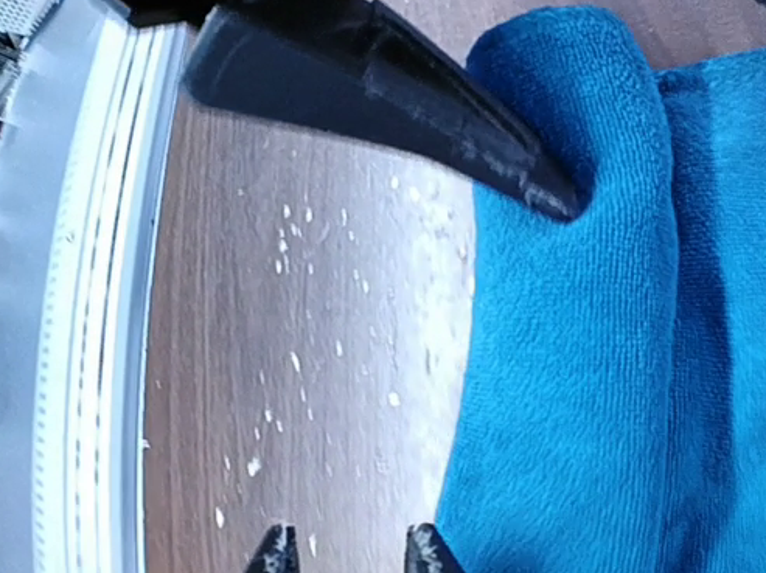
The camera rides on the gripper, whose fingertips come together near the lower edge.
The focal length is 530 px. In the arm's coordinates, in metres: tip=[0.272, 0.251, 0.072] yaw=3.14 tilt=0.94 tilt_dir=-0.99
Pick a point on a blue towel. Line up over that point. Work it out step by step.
Blue towel: at (640, 471)
Where the gripper would land: (478, 506)
Offset right in the image ≈ 0.052 m
Offset up in the image ≈ 0.011 m
Image right, in the arm's axes = (cos(yaw), sin(yaw)) = (cos(3.14), sin(3.14)) = (-1.000, 0.002)
Image up, in the arm's axes = (-sin(yaw), cos(yaw)) = (-0.002, -1.000)
Move = offset right × image right + offset up × image up = 0.052 × (-1.000, 0.002) + 0.011 × (-0.002, -1.000) = (-0.052, -0.011) m
New position = tip + move = (0.272, 0.251) + (-0.052, -0.011) = (0.220, 0.240) m
Length of the move = √((-0.052)² + (-0.011)²) = 0.053 m
Already lined up (within 0.02 m)? 0.053 ≥ 0.02, so no
